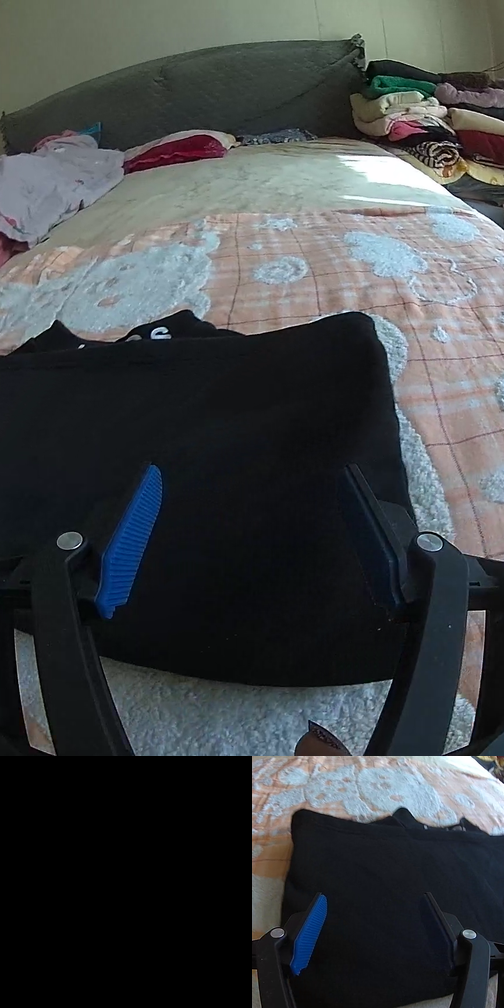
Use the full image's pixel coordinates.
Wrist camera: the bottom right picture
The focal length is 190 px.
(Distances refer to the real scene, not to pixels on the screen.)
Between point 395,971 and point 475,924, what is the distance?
0.10 meters

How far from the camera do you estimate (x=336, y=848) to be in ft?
0.66

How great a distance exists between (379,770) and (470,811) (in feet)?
0.79

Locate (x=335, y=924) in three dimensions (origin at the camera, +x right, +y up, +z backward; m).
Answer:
(-0.035, -0.036, -0.155)

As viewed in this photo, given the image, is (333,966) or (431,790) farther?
(431,790)

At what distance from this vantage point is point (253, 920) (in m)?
0.16

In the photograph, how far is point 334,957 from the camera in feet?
0.46

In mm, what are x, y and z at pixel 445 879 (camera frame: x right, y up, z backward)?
(81, 1, -216)

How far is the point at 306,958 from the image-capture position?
0.261ft

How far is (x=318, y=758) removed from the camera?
0.38m

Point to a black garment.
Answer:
(411, 882)

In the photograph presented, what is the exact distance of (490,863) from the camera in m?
0.25

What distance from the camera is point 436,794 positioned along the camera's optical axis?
0.39 meters

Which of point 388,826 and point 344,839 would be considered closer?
point 344,839

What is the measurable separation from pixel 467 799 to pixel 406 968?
435mm

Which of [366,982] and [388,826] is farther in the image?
[388,826]

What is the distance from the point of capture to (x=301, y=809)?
196mm

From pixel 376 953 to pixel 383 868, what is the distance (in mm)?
92
